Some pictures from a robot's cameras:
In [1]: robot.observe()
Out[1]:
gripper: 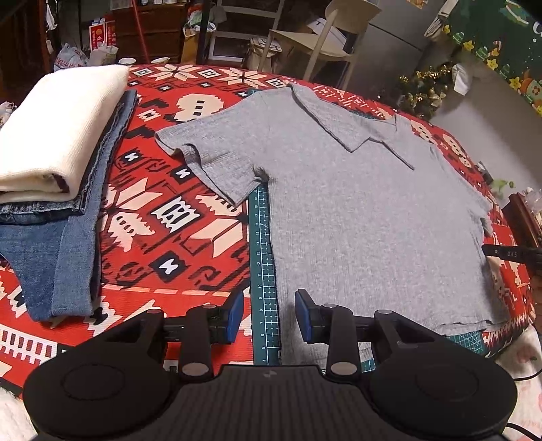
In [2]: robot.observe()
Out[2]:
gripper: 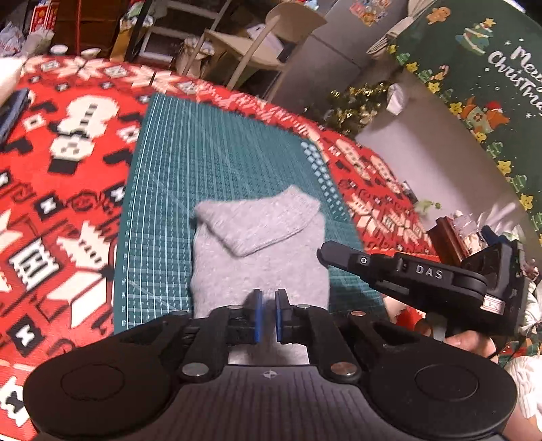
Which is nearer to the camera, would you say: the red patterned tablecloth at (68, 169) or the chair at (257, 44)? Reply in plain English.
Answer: Comparing the red patterned tablecloth at (68, 169) and the chair at (257, 44), the smaller distance from the camera belongs to the red patterned tablecloth.
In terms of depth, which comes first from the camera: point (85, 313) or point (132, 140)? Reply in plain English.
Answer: Of the two, point (85, 313) and point (132, 140), the one nearest the camera is point (85, 313).
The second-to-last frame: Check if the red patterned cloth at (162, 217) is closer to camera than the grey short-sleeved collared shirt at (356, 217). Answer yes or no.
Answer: Yes
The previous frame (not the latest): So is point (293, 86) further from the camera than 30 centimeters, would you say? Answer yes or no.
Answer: Yes
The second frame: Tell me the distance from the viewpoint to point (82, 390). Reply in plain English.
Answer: The distance between the lens and point (82, 390) is 4.0 centimeters.
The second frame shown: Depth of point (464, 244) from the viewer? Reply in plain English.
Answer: Looking through the camera, point (464, 244) is about 74.3 centimeters away.
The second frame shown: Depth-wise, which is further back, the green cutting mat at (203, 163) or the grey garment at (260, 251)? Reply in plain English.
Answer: Comparing the green cutting mat at (203, 163) with the grey garment at (260, 251), the object at greater depth is the green cutting mat.
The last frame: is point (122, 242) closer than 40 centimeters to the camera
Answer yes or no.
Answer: Yes
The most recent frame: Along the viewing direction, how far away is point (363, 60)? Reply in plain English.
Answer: Point (363, 60) lies at roughly 135.9 centimeters from the camera.
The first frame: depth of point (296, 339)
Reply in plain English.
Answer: Looking through the camera, point (296, 339) is about 18.3 centimeters away.
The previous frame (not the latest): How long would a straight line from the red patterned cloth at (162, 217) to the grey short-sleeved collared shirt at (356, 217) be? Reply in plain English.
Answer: The grey short-sleeved collared shirt at (356, 217) lies at a distance from the red patterned cloth at (162, 217) of about 20.1 centimeters.
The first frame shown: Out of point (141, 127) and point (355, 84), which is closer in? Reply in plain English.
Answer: Between point (141, 127) and point (355, 84), the one that comes first in depth is point (141, 127).
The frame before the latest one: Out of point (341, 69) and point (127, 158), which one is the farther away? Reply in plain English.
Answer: In terms of distance to the camera, between point (341, 69) and point (127, 158) the larger belongs to point (341, 69).
